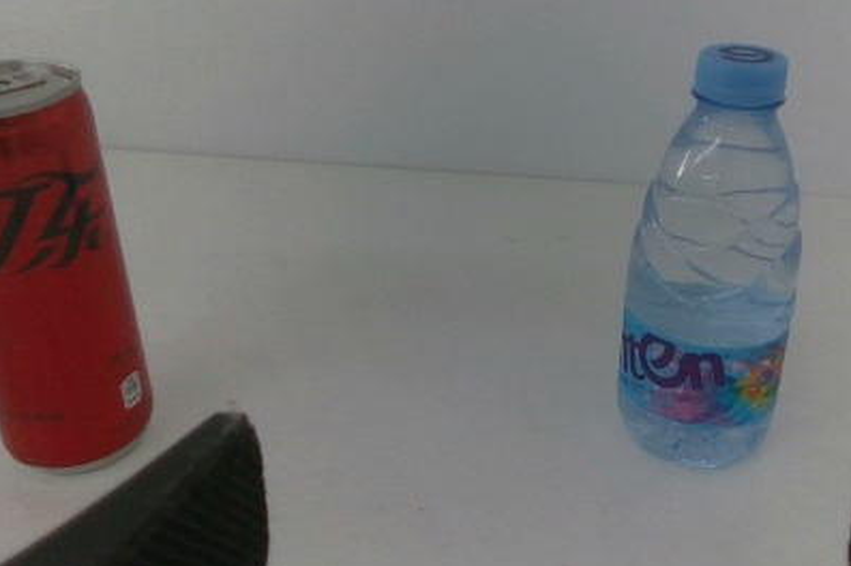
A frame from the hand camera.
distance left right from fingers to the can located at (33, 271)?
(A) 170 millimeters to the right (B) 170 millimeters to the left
B
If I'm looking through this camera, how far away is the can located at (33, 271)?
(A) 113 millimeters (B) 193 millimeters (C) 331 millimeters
C
